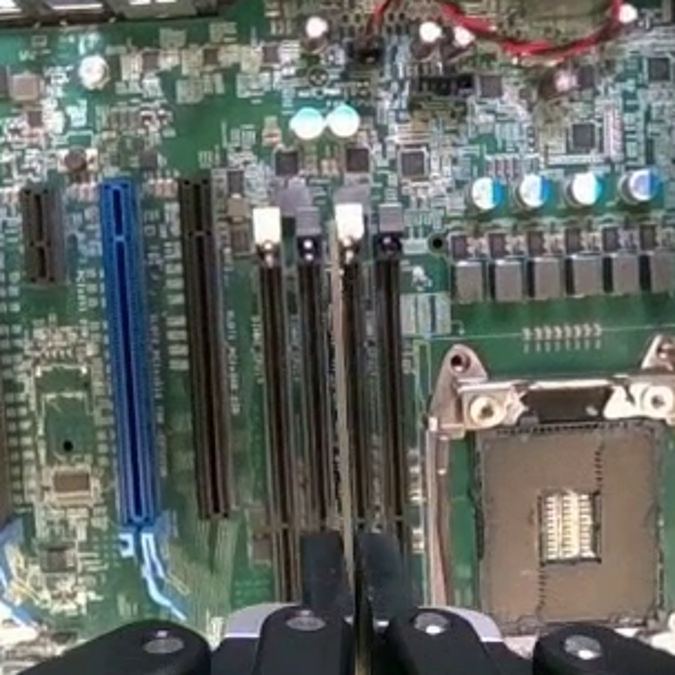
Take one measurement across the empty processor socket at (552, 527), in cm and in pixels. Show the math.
True size ~ 4.9 cm
Edge pixels: (483, 529), (659, 526)
Apparent size = sqrt((659 - 483)**2 + (529 - 526)**2) = 176 px
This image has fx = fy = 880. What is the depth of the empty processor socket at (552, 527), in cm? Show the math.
Distance from the camera = focal length * true size / apparent size = 880 * 4.9 / 176 = 24.5 cm
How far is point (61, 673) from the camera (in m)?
0.095
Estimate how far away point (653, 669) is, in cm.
9.6
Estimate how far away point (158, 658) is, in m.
0.098
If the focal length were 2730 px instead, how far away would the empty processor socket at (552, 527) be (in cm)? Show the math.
Distance from the camera = focal length * true size / apparent size = 2730 * 4.9 / 176 = 76.0 cm
